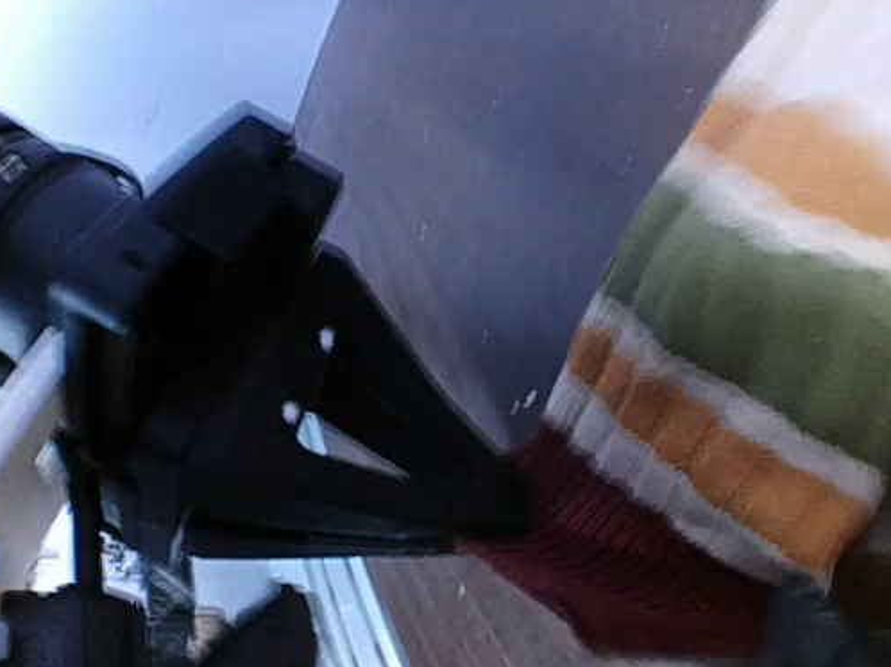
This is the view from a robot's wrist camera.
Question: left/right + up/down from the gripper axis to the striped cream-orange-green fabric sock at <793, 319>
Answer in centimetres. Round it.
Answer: right by 4cm and up by 4cm

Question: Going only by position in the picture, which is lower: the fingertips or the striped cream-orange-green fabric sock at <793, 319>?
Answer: the fingertips

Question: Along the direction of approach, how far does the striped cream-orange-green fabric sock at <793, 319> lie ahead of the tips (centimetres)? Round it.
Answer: 3cm

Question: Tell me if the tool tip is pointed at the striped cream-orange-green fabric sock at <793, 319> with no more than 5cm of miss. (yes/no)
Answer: no

